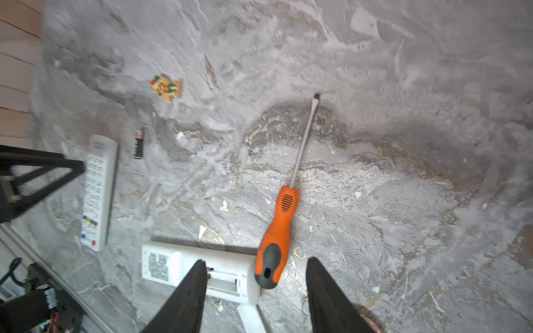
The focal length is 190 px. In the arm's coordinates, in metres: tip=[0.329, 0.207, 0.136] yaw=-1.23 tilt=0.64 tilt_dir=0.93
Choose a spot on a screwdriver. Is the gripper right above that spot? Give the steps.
Screwdriver: pixel (278, 230)
Going straight down, the gripper lands at: (291, 220)
Offset right in the image ≈ -0.013 m
Offset up in the image ≈ -0.009 m
Image right, in the arm's axes = (cos(yaw), sin(yaw)) = (cos(-1.23), sin(-1.23)) = (0.334, -0.942)
Image up, in the arm's axes = (-sin(yaw), cos(yaw)) = (0.942, 0.334)
Move = offset right × image right + offset up × image up = -0.013 × (0.334, -0.942) + (-0.009) × (0.942, 0.334) = (-0.013, 0.009) m
Goal = tip + move = (0.329, 0.207) + (-0.013, 0.009) = (0.316, 0.216) m
Length of the move = √((-0.013)² + 0.009²) = 0.016 m
Lined up (within 0.02 m)? 0.016 < 0.02, so yes
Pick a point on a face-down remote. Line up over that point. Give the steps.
Face-down remote: pixel (173, 264)
Going straight down, the gripper lands at: (291, 220)
Offset right in the image ≈ -0.157 m
Offset up in the image ≈ -0.066 m
Image right, in the arm's axes = (cos(yaw), sin(yaw)) = (cos(-1.23), sin(-1.23)) = (0.334, -0.942)
Image up, in the arm's axes = (-sin(yaw), cos(yaw)) = (0.942, 0.334)
Move = offset right × image right + offset up × image up = -0.157 × (0.334, -0.942) + (-0.066) × (0.942, 0.334) = (-0.115, 0.126) m
Goal = tip + move = (0.329, 0.207) + (-0.115, 0.126) = (0.214, 0.333) m
Length of the move = √((-0.115)² + 0.126²) = 0.171 m
Lined up already (within 0.02 m)? 0.171 ≥ 0.02, so no
